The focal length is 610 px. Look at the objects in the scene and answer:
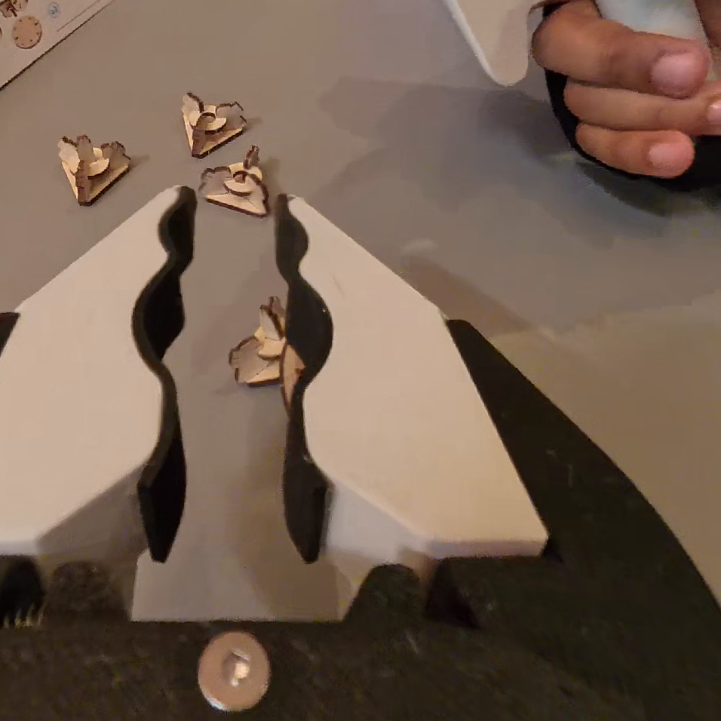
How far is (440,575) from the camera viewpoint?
70 mm

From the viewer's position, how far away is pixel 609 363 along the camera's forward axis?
245 millimetres

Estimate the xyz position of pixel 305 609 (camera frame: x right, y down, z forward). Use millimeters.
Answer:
(-19, 67, 187)

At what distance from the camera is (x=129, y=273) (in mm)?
97

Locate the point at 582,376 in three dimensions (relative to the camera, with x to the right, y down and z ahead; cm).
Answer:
(7.4, 0.1, 24.0)

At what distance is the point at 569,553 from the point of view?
0.073 m

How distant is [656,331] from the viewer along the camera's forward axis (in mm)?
256

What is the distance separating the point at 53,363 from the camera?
0.262 ft

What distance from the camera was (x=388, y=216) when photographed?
0.853ft

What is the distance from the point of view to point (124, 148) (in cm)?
25.3

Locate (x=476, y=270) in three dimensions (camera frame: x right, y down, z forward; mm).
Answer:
(43, -40, 254)

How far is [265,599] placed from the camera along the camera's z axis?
0.610 feet
